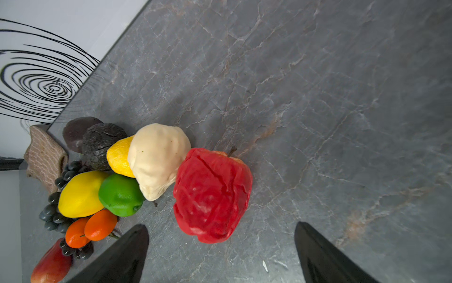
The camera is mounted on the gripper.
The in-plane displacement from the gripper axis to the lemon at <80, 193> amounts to 20 cm to the left and 8 cm down.
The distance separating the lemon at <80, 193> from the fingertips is 24 cm.
